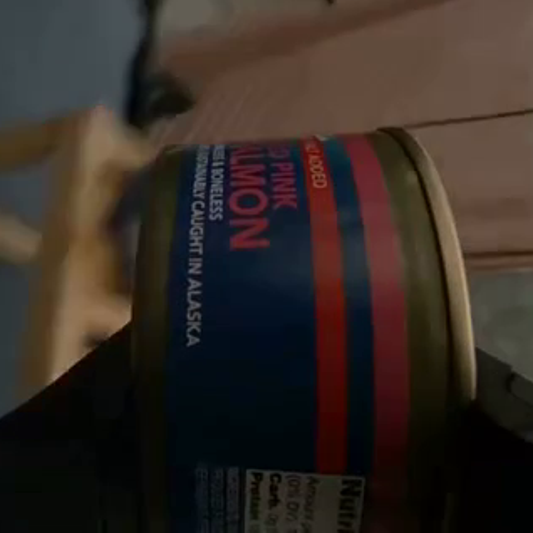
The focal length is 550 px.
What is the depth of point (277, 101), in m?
1.732
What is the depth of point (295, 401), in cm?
7.0
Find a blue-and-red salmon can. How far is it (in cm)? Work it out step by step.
Pixel: (289, 299)
Edge pixels: (131, 331), (470, 331)
Apparent span = 470 − 131 = 339 px
True span ≈ 4.4 cm
Distance = focal length × true span ÷ apparent span = 550 × 4.4 ÷ 339 = 7.1 cm
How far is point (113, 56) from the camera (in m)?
0.581
